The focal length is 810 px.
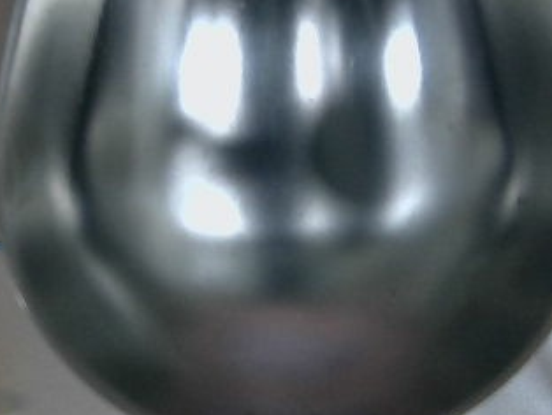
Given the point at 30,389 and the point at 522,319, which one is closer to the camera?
the point at 522,319

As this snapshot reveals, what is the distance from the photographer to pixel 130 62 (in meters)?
0.101

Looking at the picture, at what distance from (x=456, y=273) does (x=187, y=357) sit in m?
0.037

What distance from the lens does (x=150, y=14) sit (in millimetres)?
100

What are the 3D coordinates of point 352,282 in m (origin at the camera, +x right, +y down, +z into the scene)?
(0.010, 0.009, 0.105)

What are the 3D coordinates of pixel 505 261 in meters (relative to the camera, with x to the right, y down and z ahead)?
(0.030, 0.007, 0.110)

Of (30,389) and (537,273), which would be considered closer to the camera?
(537,273)

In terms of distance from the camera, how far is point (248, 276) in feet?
0.338

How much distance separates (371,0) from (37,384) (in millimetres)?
596

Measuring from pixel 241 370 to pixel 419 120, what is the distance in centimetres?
3.9

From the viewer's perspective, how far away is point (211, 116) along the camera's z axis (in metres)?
0.100

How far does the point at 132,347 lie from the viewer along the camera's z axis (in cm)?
11.0

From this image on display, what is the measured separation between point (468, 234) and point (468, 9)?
1.15 inches

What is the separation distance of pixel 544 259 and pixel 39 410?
63.5cm

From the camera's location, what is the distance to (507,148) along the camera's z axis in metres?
0.108

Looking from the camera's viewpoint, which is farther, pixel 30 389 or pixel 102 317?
pixel 30 389

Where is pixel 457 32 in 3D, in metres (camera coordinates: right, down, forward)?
(0.023, -0.023, 0.105)

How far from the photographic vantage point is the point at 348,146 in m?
0.101

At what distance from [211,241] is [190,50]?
0.024 m

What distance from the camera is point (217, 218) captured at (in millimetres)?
102

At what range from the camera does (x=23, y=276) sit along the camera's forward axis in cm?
11.5
